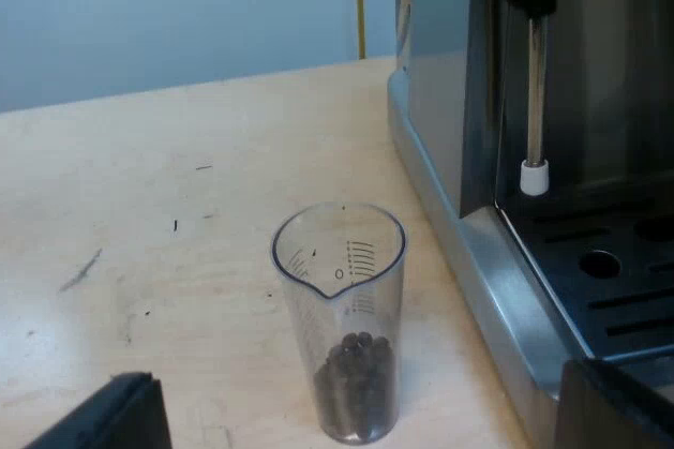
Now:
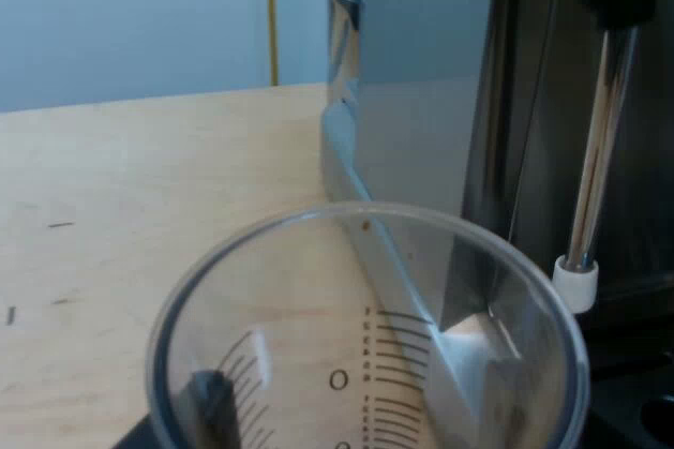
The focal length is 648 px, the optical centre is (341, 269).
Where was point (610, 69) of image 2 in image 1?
[534, 39]
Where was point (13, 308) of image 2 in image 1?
[176, 221]
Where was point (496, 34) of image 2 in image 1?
[475, 21]
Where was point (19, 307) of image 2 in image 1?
[180, 220]
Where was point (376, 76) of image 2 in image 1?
[419, 49]
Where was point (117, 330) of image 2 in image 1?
[245, 234]
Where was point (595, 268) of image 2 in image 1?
[545, 164]
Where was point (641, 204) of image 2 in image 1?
[590, 127]
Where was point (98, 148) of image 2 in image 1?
[225, 113]
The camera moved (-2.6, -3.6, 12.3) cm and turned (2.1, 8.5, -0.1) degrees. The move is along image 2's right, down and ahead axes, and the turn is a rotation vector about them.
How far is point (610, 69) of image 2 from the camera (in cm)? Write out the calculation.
In image 1: (534, 39)
Lens distortion: small
Corrected for the turn = (534, 39) rotated by (-2.1, -8.5, 0.1) degrees = (432, 73)
Disparity in x = 432 - 610 = -178 px
Pixels from centre = 432 - 341 = 91 px
Depth = (focal length · move right - pixels from centre · move ahead) / disparity = (648 · (-2.6) - 91 · 12.3) / (-178) = (-1684.8 - 1119.3) / (-178) = -2804.1 / (-178) = 15.8 cm
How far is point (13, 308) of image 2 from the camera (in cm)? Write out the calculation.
In image 1: (176, 221)
Lens distortion: small
Corrected for the turn = (176, 221) rotated by (-2.1, -8.5, 0.1) degrees = (69, 243)
Disparity in y = 243 - 308 = -65 px
Pixels from centre = 243 - 269 = -26 px
Depth = (focal length · move down - pixels from centre · move ahead) / disparity = (648 · (-3.6) - (-26) · 12.3) / (-65) = (-2332.8 - (-319.8)) / (-65) = -2013 / (-65) = 31.0 cm
